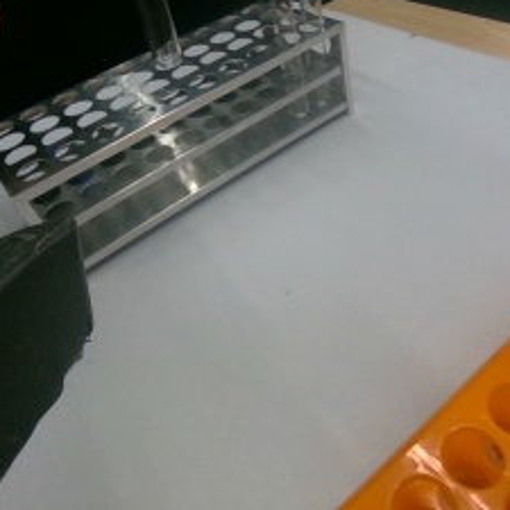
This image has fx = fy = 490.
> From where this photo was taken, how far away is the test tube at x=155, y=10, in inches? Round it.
9 inches
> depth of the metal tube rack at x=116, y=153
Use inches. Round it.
11 inches
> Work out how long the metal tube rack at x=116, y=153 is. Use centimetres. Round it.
24 centimetres
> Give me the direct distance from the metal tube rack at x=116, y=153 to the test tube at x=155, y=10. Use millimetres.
85 millimetres
